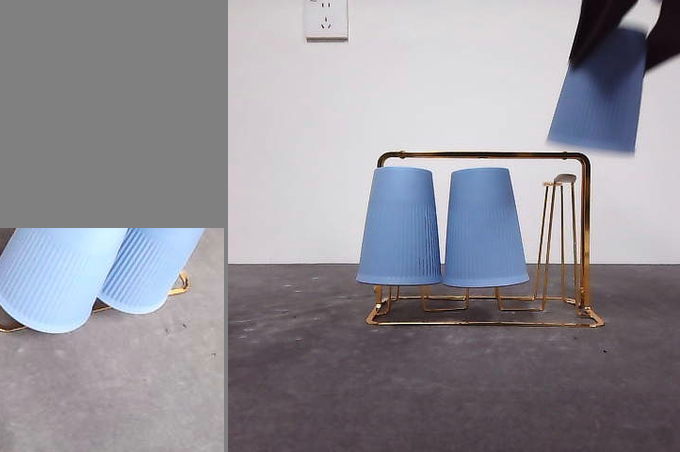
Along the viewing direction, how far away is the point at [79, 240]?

296 millimetres.

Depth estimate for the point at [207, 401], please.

446 millimetres.

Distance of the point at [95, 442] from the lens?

372 millimetres.

